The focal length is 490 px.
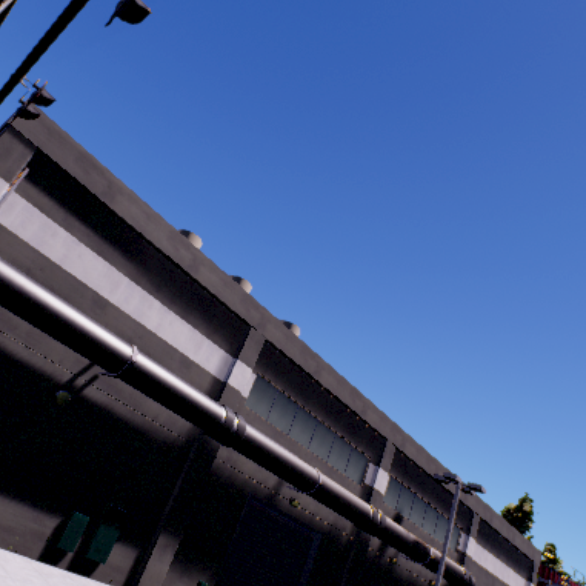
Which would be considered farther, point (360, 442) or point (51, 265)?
point (360, 442)

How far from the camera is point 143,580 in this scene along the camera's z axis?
608 inches

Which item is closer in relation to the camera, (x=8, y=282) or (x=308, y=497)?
(x=8, y=282)

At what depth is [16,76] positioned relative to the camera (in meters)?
7.44

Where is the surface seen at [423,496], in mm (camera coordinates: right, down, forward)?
(6954, 11278, 28960)

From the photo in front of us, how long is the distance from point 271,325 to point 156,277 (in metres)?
5.63

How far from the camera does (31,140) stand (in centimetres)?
1328

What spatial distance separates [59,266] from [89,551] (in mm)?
8637

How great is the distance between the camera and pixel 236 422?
56.1 feet

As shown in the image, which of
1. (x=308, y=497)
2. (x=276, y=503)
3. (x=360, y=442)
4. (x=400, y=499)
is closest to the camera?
(x=276, y=503)

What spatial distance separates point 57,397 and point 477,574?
99.7 feet

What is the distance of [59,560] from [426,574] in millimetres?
21928

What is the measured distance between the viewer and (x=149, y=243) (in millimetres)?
16339

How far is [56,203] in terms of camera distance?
14.0 metres

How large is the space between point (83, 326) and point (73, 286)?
1.93 metres

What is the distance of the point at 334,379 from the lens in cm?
2315

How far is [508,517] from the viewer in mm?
49507

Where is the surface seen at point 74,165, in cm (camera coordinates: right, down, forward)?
(-676, -393, 1423)

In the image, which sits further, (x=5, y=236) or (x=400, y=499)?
(x=400, y=499)

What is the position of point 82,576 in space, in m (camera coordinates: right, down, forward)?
(-6.41, 8.54, 14.15)

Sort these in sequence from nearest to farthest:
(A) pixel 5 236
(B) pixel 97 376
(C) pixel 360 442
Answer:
(A) pixel 5 236
(B) pixel 97 376
(C) pixel 360 442

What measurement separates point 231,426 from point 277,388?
14.5 ft

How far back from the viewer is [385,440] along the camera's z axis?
26.1 m
